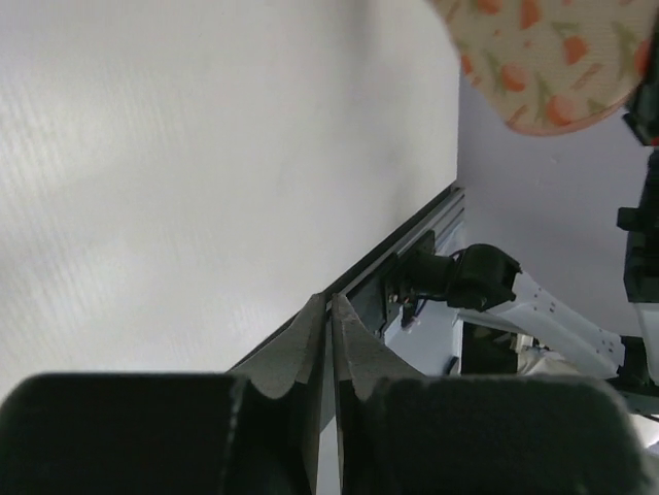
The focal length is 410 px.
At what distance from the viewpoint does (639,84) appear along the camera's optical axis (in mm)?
298

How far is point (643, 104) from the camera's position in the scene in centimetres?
30.5

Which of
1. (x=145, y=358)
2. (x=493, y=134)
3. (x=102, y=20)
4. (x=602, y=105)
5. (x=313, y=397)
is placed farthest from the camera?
(x=493, y=134)

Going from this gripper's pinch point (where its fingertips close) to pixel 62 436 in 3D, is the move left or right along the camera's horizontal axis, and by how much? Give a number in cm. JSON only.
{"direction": "left", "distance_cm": 1.9}

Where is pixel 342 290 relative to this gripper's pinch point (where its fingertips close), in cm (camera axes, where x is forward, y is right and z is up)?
(32.8, 1.4, -2.6)

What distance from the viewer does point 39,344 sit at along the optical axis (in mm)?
209

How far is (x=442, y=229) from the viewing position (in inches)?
29.71

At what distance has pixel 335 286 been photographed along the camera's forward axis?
46.2 centimetres

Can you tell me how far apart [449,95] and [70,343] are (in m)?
0.666

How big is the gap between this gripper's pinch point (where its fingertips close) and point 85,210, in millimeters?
155

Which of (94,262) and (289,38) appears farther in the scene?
(289,38)

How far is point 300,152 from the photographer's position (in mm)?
369

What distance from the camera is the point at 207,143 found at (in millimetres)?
280

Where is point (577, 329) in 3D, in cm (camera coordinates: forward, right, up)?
(55.1, 33.7, -10.4)

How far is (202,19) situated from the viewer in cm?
26.1

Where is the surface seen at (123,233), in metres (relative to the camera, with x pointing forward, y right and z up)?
(0.238, -0.124, 0.012)

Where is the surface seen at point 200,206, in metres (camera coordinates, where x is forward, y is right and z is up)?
(0.283, -0.092, 0.033)

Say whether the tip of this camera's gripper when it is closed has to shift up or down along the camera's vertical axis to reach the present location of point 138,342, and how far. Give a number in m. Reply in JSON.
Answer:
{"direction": "down", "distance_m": 0.040}

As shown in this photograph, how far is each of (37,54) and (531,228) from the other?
0.837 meters

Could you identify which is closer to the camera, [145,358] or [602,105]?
[145,358]

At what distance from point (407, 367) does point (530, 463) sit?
0.171 ft

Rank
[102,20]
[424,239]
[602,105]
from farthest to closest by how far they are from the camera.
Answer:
[424,239], [602,105], [102,20]

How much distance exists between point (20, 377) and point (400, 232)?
48.5 cm

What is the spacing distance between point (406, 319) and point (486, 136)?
406mm

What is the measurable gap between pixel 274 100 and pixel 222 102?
0.056 metres

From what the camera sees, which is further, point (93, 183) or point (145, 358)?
point (145, 358)

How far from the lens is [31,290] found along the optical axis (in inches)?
7.96
